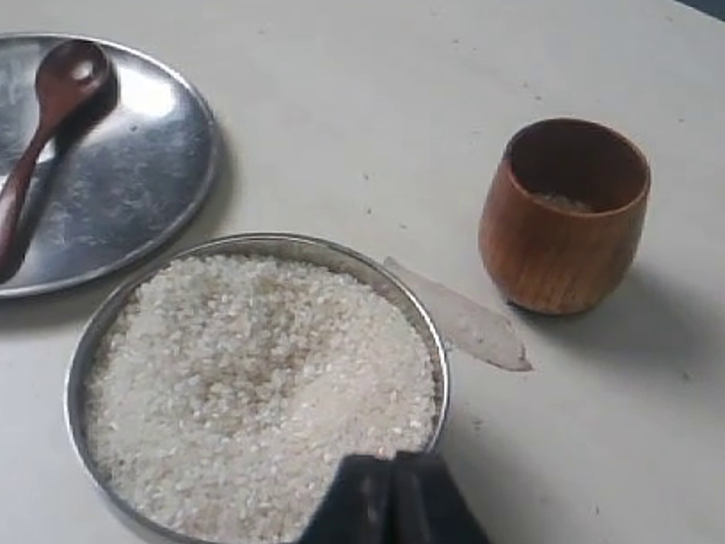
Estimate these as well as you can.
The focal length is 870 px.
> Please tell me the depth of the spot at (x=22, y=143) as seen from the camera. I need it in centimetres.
49.2 centimetres
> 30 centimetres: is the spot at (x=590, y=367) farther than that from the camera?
yes
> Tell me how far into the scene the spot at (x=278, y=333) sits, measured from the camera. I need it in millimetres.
359 millimetres
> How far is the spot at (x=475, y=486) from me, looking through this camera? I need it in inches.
14.6 inches
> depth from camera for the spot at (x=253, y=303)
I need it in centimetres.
35.9 centimetres
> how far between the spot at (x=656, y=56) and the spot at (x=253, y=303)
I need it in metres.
0.370 metres
